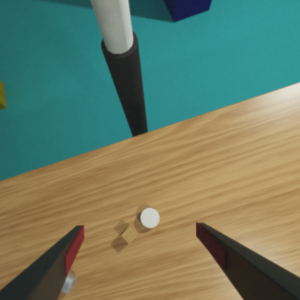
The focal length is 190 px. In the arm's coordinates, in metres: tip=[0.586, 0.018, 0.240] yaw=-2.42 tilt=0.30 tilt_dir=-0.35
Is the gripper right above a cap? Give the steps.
Cap: at (150, 217)
Where the gripper would land: (149, 212)
Gap right in the image ≈ 0.001 m
Gap up in the image ≈ -0.009 m
Image right, in the arm's axes = (cos(yaw), sin(yaw)) = (cos(-2.42), sin(-2.42)) = (-0.751, -0.661)
Image up, in the arm's axes = (-sin(yaw), cos(yaw)) = (0.661, -0.751)
Move = gap right × image right + gap up × image up = 0.001 × (-0.751, -0.661) + (-0.009) × (0.661, -0.751) = (-0.007, 0.006) m
New position = tip + move = (0.586, 0.018) + (-0.007, 0.006) = (0.579, 0.024) m
Distance to move = √((-0.007)² + 0.006²) = 0.009 m
Lined up (within 0.02 m)? 0.009 < 0.02, so yes
